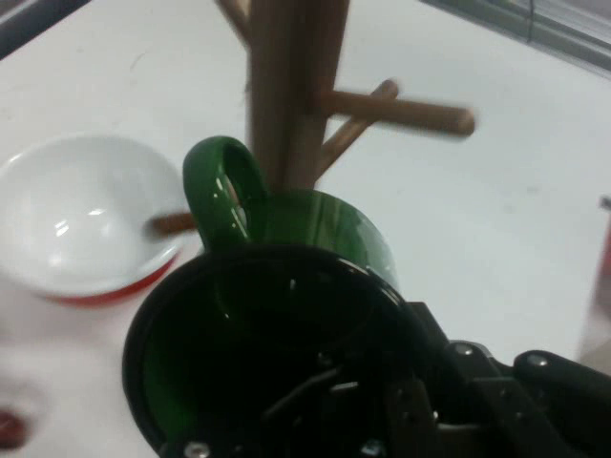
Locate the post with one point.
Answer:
[291, 86]

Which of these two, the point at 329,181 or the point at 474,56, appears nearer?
the point at 329,181

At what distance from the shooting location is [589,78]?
2.261 ft

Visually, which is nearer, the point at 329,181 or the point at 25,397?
the point at 25,397

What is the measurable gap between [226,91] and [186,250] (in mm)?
204

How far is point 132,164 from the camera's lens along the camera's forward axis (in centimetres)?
46.4

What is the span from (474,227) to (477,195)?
4.2 cm

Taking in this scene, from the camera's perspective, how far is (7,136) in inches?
20.28

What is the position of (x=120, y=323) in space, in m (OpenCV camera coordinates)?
(-0.134, 0.069, 0.421)

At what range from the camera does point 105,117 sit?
0.55m

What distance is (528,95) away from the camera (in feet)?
2.14

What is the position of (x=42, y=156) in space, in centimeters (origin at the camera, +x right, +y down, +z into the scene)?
(-19.9, -5.4, 44.0)

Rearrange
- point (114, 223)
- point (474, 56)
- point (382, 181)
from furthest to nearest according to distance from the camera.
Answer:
point (474, 56) → point (382, 181) → point (114, 223)

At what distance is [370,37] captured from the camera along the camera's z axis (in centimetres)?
68.2

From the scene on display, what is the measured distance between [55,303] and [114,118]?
7.88 inches

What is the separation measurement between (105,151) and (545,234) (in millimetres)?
389

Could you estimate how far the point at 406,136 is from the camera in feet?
1.92

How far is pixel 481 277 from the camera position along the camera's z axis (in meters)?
0.49

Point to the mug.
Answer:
[286, 285]
